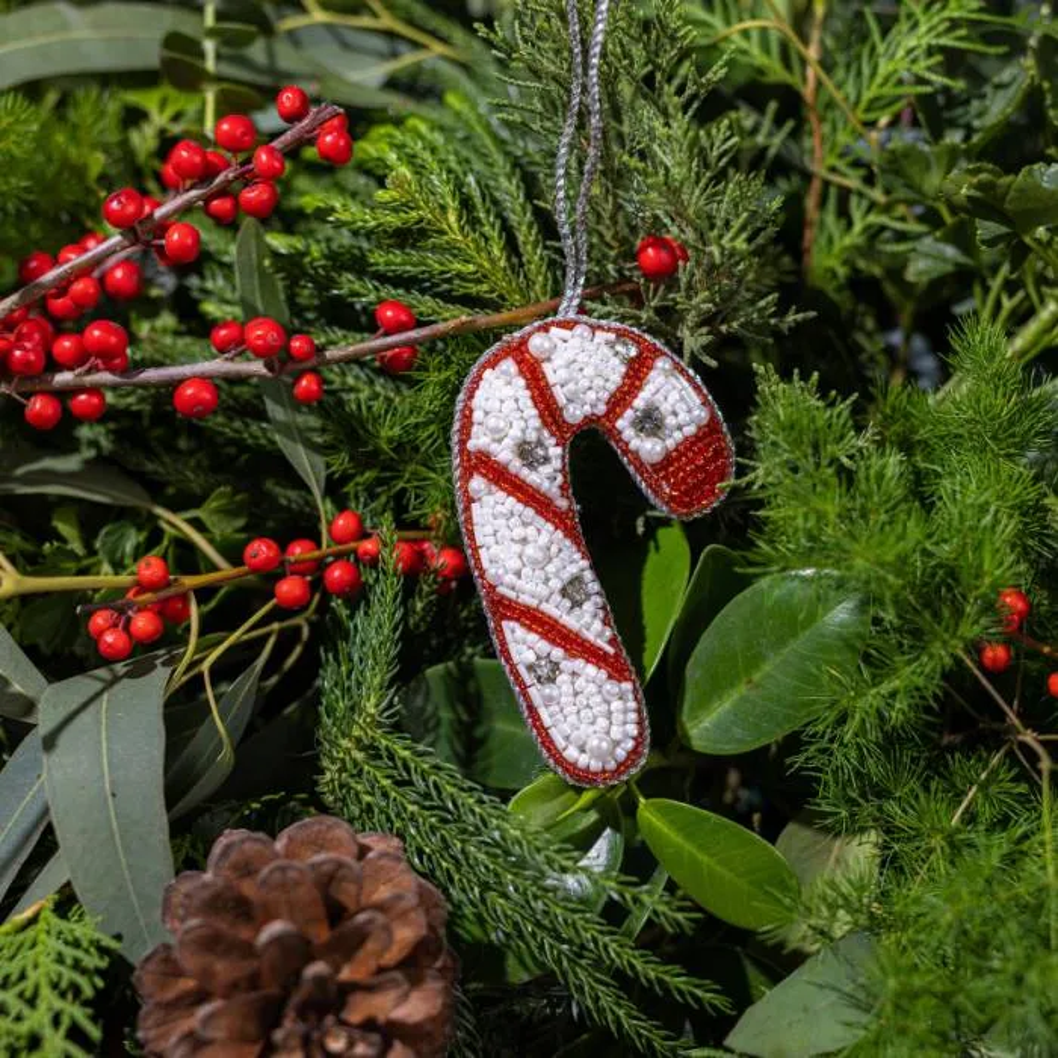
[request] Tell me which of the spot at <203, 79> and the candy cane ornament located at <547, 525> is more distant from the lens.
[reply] the spot at <203, 79>
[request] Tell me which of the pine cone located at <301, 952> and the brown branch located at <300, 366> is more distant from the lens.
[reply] the brown branch
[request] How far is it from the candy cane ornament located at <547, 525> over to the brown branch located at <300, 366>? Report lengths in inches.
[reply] 2.8 inches
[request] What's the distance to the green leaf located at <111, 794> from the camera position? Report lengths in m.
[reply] 0.418 metres
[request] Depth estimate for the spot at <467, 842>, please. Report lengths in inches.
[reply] 16.5 inches
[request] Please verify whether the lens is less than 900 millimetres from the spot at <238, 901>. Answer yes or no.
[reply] yes
